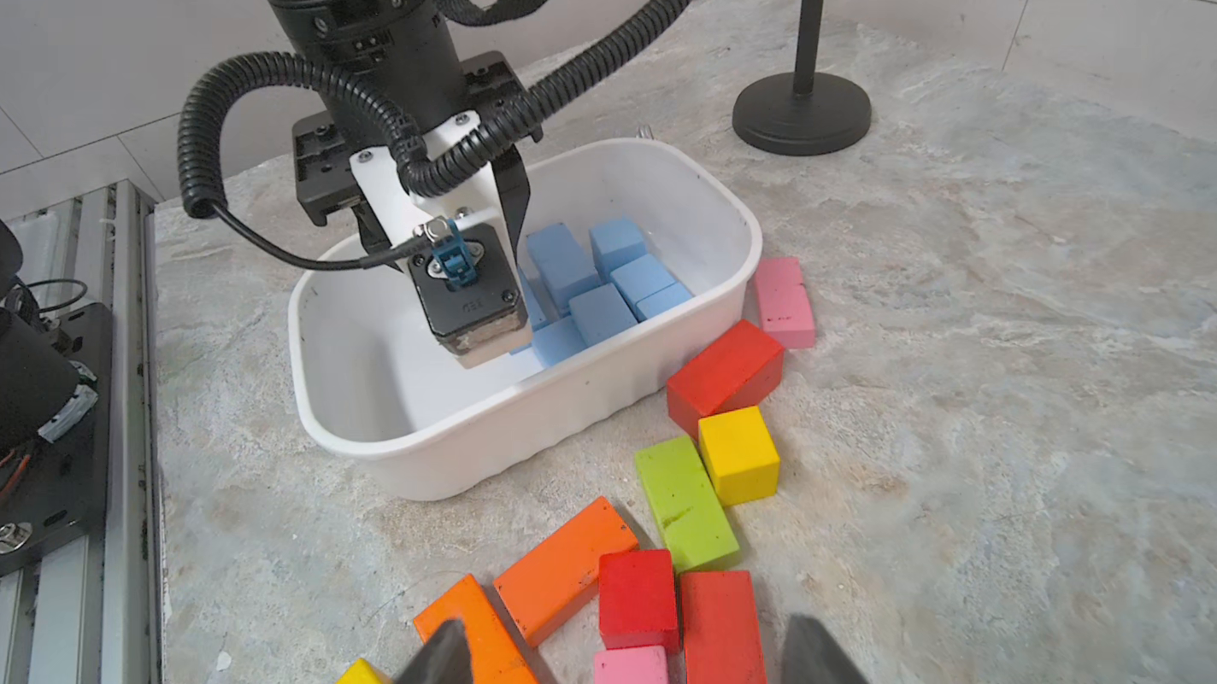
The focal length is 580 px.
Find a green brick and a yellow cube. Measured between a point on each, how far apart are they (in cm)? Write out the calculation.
Green brick: pixel (691, 521), depth ≈ 26.1 cm
Yellow cube: pixel (737, 446), depth ≈ 26.7 cm
Difference in the image plane ≈ 3.8 cm
Depth difference = 26.7 − 26.1 = 0.6 cm
Straight-line distance = √(difference in the image plane² + depth difference²) = √(3.8² + 0.6²) = 3.8 cm
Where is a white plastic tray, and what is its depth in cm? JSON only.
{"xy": [361, 367], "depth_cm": 34.6}
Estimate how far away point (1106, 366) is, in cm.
30.7
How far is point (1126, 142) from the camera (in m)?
0.437
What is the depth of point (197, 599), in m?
0.283
